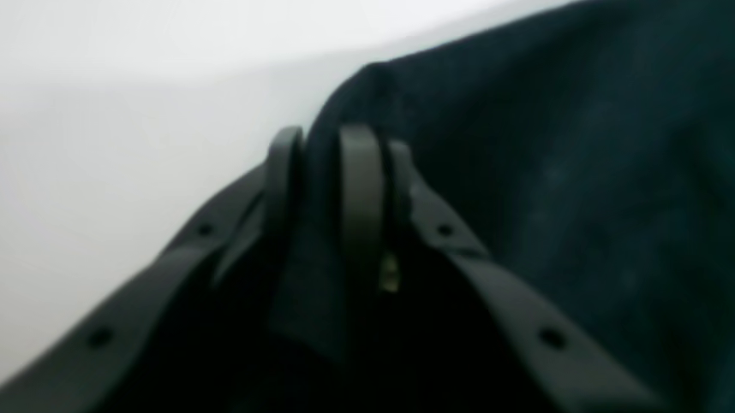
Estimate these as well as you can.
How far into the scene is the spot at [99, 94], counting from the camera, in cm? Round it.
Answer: 13
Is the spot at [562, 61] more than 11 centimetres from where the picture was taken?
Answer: Yes
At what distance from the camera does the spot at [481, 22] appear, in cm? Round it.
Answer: 15
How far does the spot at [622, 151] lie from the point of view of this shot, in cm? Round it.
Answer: 15
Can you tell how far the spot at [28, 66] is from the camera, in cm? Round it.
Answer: 13
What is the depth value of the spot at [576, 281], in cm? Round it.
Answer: 15
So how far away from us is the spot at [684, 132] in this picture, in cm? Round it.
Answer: 15
